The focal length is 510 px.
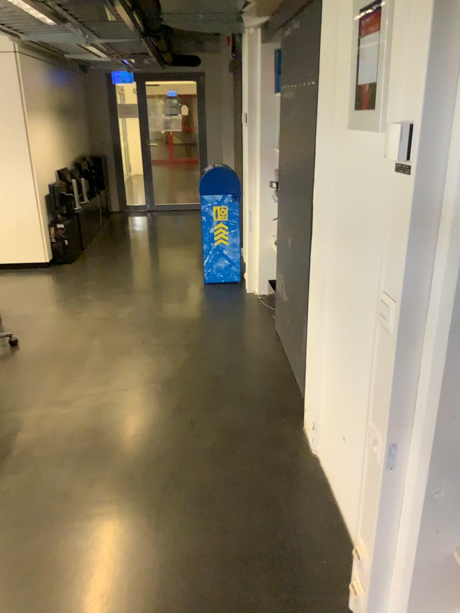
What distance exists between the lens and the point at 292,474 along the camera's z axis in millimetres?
2303

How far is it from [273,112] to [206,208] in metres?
1.04

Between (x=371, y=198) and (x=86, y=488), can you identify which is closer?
(x=371, y=198)

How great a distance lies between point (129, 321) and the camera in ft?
13.1

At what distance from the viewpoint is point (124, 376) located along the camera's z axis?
3.19m

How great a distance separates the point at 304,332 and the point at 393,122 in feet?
4.97

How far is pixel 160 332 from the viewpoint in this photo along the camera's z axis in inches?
149

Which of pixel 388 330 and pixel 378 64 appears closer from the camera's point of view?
pixel 388 330

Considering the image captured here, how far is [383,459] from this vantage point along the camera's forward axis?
1343mm

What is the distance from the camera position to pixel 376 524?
1.42 meters

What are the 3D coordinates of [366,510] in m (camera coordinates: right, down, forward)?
(0.39, 0.59, 1.43)

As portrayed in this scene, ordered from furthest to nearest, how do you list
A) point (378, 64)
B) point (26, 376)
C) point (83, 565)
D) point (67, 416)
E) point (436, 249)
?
point (26, 376)
point (67, 416)
point (83, 565)
point (378, 64)
point (436, 249)

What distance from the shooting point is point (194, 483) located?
2266mm

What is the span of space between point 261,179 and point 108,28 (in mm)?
1633

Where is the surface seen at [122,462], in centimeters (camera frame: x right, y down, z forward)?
(-51, 77, 241)

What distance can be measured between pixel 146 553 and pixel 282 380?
1449 millimetres

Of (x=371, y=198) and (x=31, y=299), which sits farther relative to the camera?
(x=31, y=299)

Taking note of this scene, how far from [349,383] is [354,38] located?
1.16m

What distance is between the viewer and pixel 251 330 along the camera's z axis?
382 centimetres

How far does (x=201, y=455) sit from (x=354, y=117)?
1652 mm

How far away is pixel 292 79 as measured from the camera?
3156 mm

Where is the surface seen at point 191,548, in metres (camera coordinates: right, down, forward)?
(-0.14, 0.94, 1.93)

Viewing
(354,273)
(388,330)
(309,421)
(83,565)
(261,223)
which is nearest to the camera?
(388,330)
